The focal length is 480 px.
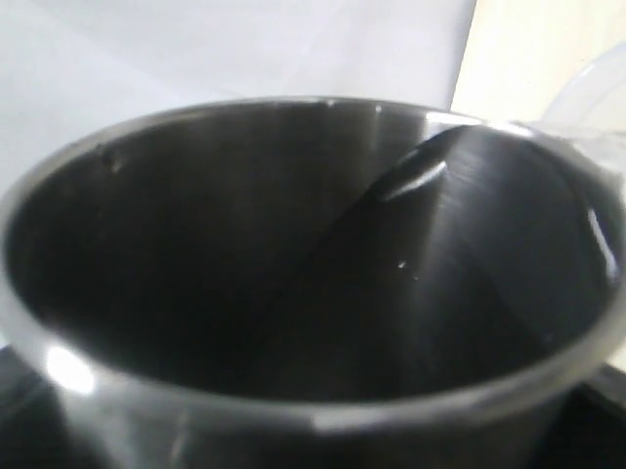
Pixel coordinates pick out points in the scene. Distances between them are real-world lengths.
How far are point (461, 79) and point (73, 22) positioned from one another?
36.3 cm

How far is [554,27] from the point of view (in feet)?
1.37

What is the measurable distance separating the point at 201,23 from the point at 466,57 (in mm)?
281

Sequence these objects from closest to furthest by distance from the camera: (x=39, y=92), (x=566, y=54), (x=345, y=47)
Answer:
(x=39, y=92) → (x=566, y=54) → (x=345, y=47)

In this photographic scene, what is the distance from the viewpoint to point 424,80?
1.671 ft

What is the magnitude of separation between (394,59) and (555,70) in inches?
6.15

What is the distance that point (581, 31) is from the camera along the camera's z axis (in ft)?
1.27

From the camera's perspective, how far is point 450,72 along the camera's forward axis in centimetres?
52.9

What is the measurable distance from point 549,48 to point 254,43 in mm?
251

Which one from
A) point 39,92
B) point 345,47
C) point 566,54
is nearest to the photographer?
point 39,92

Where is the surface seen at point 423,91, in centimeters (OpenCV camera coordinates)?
(11.7, -12.7, 50.5)

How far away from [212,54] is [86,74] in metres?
0.10

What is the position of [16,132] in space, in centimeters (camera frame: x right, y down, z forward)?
(-19.3, -5.3, 31.9)

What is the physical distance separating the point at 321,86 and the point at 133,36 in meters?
0.16

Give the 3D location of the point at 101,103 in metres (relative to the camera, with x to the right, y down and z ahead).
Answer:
(-0.151, -0.079, 0.349)

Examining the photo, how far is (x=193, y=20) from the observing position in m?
0.40

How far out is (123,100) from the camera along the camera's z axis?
35.7 centimetres

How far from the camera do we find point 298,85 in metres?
0.43

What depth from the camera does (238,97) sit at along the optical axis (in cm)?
40.3

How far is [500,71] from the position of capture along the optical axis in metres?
0.46

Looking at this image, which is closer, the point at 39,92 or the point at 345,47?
the point at 39,92

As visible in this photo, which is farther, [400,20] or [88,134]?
[400,20]

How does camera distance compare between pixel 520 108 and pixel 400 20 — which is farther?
pixel 400 20
